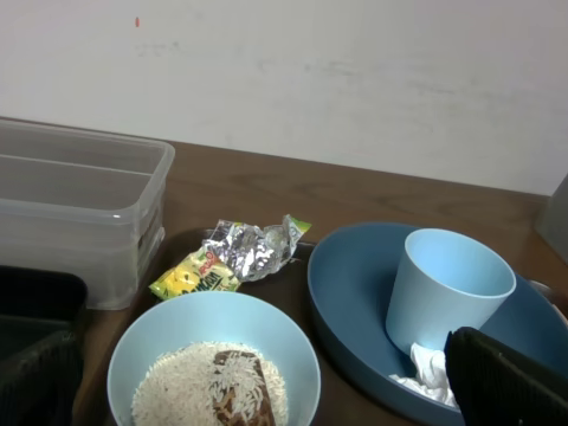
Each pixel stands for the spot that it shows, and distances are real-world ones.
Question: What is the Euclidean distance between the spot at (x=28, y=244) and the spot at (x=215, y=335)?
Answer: The distance is about 14.4 cm.

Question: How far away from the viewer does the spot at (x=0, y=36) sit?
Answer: About 53.4 cm from the camera.

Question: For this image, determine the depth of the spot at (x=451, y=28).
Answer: 52.9 cm or so.

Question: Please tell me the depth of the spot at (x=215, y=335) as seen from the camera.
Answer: I'd estimate 27.4 cm.

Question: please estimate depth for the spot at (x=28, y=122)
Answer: That's 59.6 cm.

